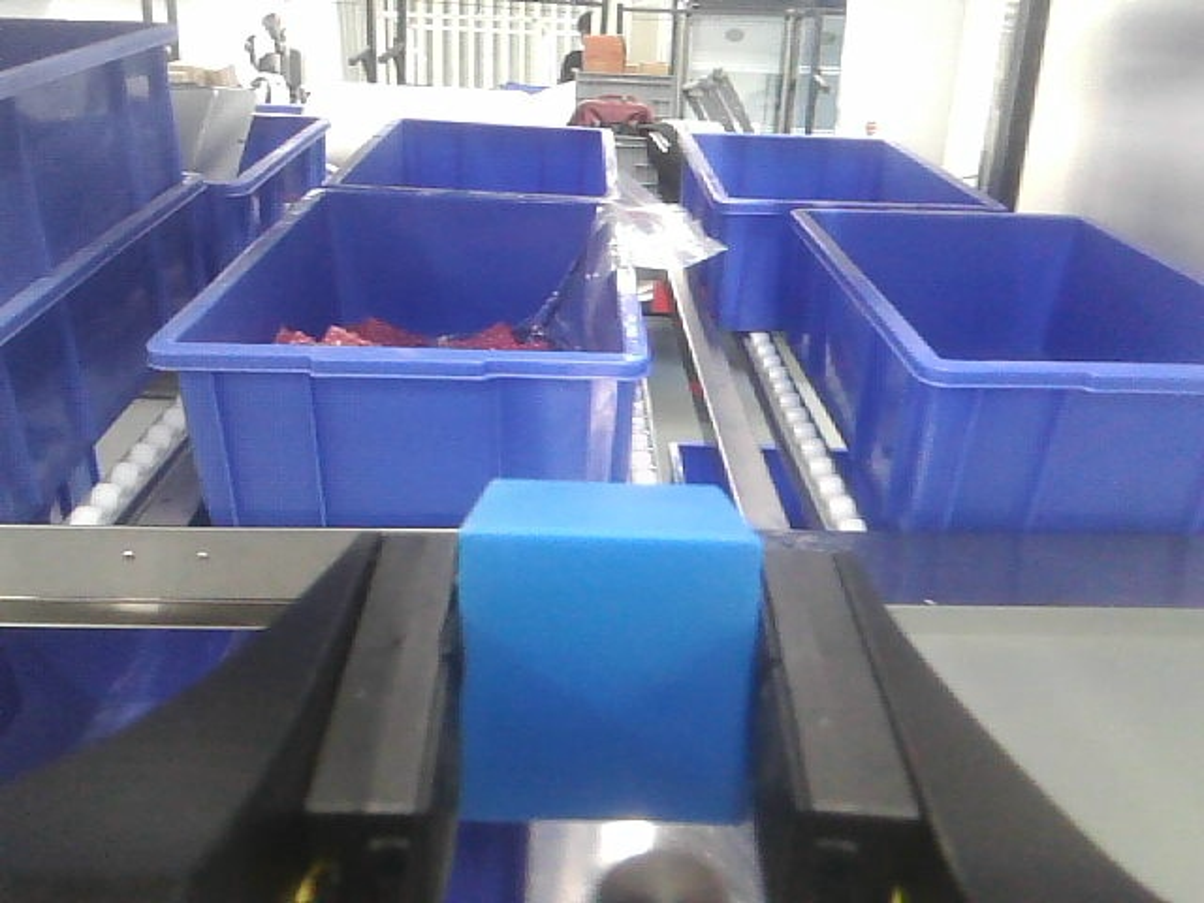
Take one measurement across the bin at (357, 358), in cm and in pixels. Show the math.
Actual size ≈ 33.9 cm
Edge pixels: (151, 358), (646, 358)
Size in the image = 646 - 151 = 495 px
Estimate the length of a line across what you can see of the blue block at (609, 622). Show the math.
Actual size ≈ 3.9 cm
Edge pixels: (608, 816), (611, 483)
Size in the image = √((611 - 608)² + (816 - 483)²) = 333 px
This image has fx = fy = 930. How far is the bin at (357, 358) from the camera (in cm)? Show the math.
Depth = focal length · actual size / size in the image = 930 · 33.9 / 495 = 63.7 cm
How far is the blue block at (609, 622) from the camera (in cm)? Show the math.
Depth = focal length · actual size / size in the image = 930 · 3.9 / 333 = 10.9 cm
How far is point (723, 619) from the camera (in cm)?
10.1
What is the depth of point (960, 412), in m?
0.69
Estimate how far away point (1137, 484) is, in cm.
72.5
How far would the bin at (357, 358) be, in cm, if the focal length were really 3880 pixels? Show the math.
Depth = focal length · actual size / size in the image = 3880 · 33.9 / 495 = 265.7 cm
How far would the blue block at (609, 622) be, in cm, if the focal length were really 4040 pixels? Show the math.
Depth = focal length · actual size / size in the image = 4040 · 3.9 / 333 = 47.3 cm
